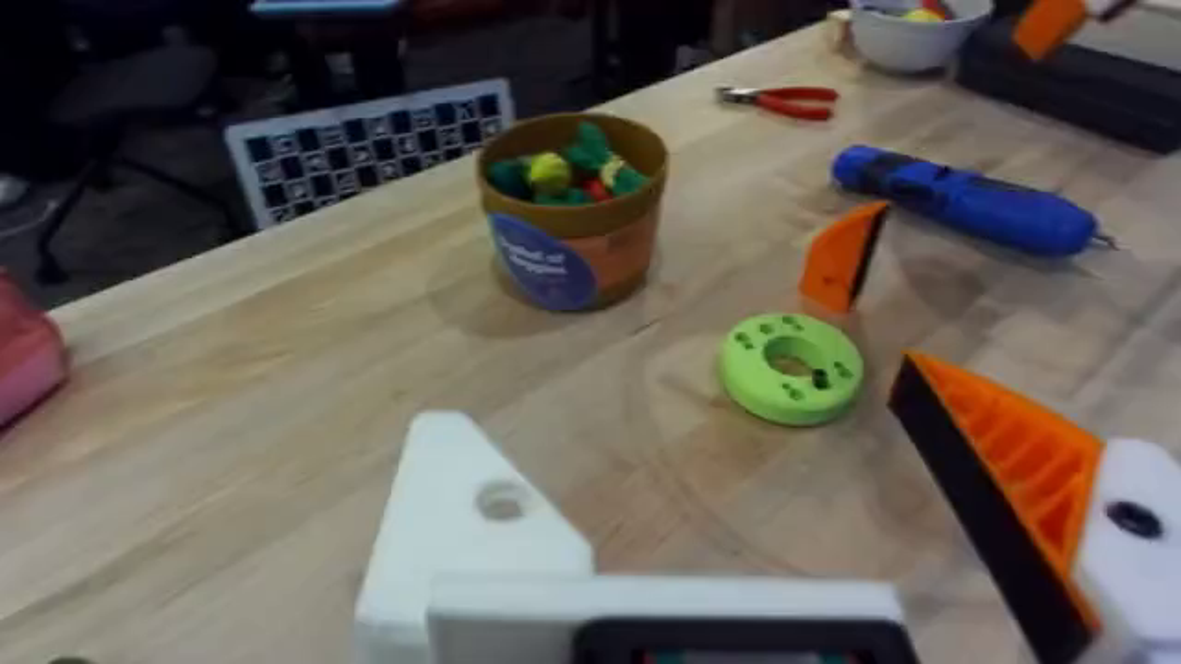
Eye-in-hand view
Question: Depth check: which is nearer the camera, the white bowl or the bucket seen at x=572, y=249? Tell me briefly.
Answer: The bucket.

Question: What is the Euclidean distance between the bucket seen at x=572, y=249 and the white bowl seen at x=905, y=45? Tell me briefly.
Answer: My estimate is 21.7 inches.

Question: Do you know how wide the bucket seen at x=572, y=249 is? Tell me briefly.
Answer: Somewhere near 4.7 inches.

